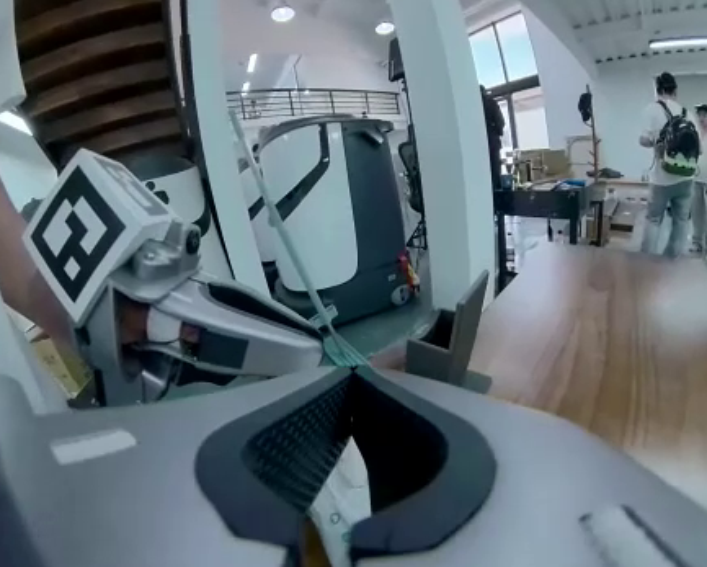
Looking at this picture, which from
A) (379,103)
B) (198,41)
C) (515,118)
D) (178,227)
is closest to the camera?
(178,227)

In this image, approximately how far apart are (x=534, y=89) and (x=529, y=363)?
6525mm

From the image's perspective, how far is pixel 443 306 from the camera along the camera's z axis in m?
1.193

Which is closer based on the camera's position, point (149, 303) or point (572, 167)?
point (149, 303)

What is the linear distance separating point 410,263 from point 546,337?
986mm

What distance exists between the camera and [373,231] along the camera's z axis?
46.32 inches

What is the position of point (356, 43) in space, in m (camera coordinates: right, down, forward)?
(0.085, -6.274, 4.686)

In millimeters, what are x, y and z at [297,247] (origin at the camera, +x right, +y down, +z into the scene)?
(-256, -162, 1106)

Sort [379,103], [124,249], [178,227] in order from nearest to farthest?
1. [124,249]
2. [178,227]
3. [379,103]

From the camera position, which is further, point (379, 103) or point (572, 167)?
point (379, 103)

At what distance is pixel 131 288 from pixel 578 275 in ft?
2.433

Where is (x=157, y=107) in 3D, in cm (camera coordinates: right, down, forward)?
(-151.0, -127.9, 127.7)

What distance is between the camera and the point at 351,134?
39.68 inches

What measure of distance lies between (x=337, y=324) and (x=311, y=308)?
0.526 feet

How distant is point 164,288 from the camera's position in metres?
0.118

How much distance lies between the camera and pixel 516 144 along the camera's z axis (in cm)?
460.3

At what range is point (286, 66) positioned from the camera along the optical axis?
14.567ft

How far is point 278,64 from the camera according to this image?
4352 millimetres

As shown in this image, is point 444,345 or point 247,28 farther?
point 247,28

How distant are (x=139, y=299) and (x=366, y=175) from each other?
1.130 meters

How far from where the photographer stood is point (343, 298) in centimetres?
121.3

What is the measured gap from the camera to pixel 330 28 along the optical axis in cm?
426.7

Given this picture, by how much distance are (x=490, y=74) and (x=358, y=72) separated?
3396 millimetres
